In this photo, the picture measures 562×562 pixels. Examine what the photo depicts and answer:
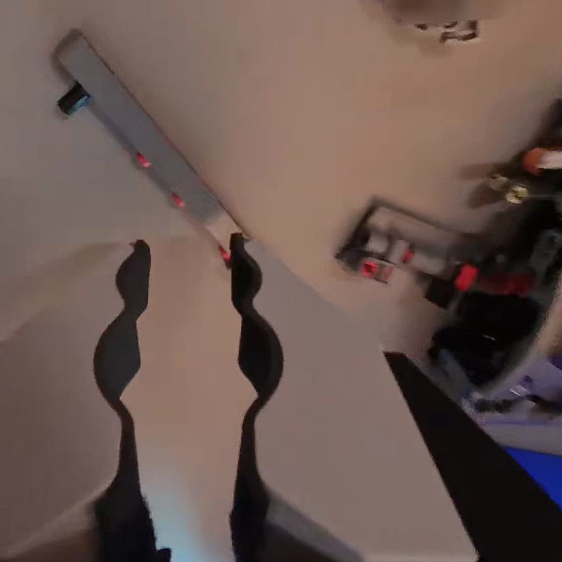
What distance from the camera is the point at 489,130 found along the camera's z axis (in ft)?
0.593

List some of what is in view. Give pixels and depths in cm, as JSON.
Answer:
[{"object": "long grey beam", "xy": [144, 140], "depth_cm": 14.5}]

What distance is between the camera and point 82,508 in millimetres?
64

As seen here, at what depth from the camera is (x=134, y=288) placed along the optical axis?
0.115m

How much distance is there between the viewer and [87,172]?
0.152 m

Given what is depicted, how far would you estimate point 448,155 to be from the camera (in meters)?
0.181

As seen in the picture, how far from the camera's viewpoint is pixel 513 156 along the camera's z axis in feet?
0.617

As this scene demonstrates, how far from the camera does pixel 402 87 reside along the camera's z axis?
16.5 cm
